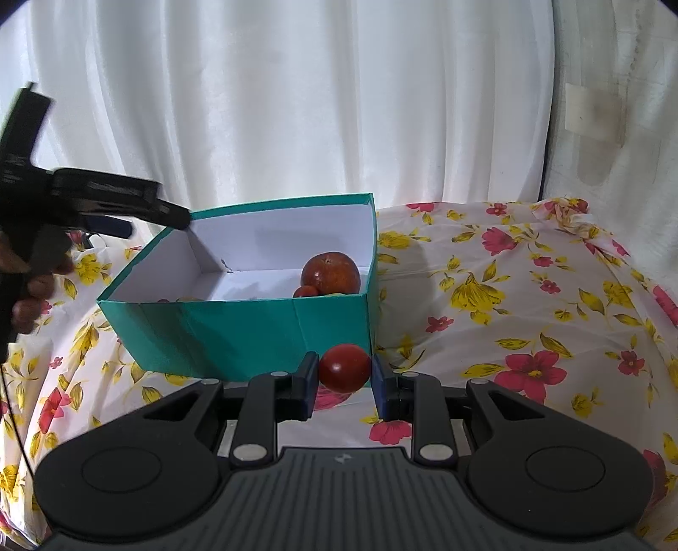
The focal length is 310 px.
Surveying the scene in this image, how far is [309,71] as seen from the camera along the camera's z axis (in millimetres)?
419

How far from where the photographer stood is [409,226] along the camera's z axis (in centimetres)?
52.5

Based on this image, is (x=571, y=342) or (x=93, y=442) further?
(x=571, y=342)

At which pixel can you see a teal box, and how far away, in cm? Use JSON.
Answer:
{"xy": [237, 335], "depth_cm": 25.2}

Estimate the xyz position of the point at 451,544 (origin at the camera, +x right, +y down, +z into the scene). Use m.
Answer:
(0.016, 0.039, 0.033)

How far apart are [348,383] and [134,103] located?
575mm

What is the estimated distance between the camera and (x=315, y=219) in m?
0.406

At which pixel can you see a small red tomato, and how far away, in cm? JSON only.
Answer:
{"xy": [344, 368], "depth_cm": 12.6}

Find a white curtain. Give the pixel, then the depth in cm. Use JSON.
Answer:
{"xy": [297, 106], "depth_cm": 45.6}

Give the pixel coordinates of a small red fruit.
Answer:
(306,291)

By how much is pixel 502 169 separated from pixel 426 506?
637mm

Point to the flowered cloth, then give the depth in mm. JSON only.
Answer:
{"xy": [530, 318], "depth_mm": 322}

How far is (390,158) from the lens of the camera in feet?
1.711

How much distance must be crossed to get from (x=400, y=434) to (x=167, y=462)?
0.743 ft

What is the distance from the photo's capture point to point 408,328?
0.338 m

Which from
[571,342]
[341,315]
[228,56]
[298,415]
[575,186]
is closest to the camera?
[298,415]

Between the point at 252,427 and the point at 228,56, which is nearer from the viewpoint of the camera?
the point at 252,427

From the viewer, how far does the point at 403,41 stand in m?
0.387

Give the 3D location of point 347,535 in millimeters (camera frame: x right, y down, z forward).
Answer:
(1, 38, 37)

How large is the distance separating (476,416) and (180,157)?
0.570m

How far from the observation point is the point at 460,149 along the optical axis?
506mm

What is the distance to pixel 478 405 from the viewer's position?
0.242ft
